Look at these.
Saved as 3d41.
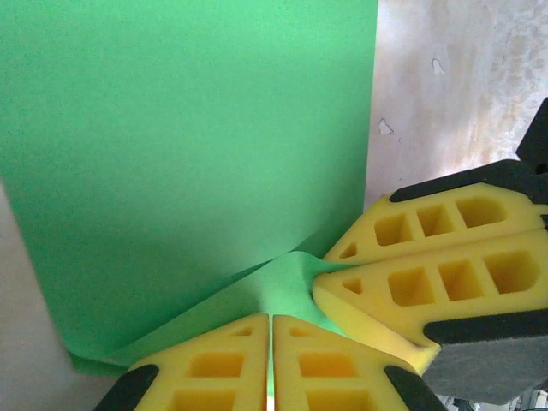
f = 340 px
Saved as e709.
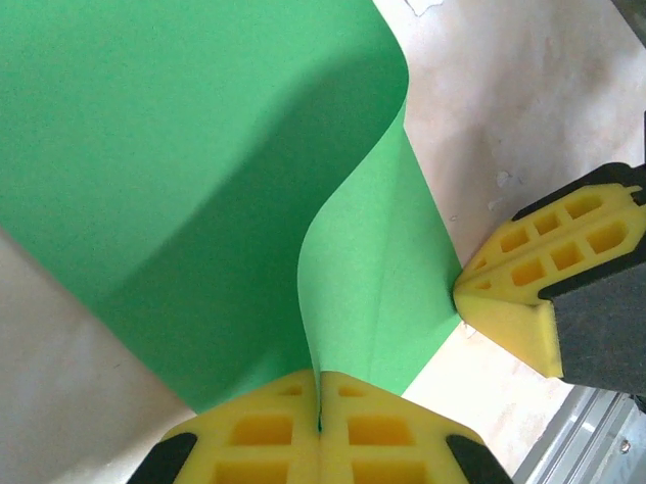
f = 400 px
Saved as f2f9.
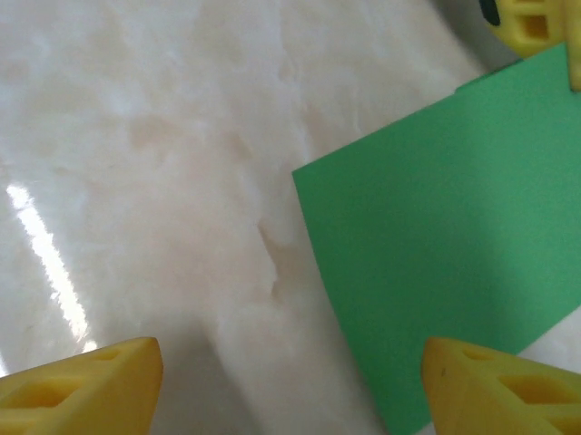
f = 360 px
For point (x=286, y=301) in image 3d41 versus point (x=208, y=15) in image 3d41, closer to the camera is point (x=208, y=15) in image 3d41.
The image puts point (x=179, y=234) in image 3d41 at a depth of 2.8 inches.
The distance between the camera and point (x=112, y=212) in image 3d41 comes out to 2.4 inches.
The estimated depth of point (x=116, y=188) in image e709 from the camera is 3.3 inches.
